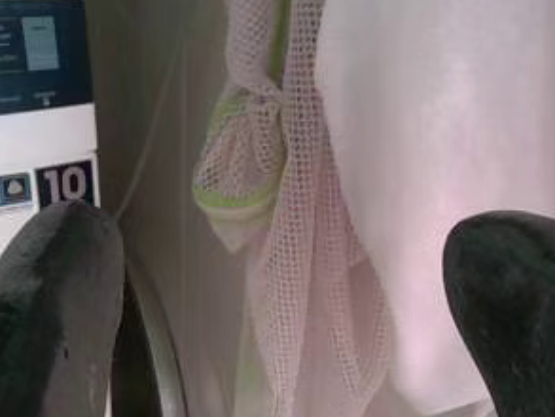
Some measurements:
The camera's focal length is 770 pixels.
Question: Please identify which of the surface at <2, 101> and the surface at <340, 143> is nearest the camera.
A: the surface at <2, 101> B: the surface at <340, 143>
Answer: B

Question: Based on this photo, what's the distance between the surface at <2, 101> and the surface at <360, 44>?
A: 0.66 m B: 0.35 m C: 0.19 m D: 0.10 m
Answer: B

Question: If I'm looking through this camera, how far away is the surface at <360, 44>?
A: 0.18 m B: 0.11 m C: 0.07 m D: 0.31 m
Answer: D

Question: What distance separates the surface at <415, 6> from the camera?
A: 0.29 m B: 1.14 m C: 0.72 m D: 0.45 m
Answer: A

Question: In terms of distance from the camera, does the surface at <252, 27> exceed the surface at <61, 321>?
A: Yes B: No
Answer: A

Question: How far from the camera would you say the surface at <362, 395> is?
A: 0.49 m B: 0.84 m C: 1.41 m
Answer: A

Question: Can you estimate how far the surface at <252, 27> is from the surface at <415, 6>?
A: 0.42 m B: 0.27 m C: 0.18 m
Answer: C

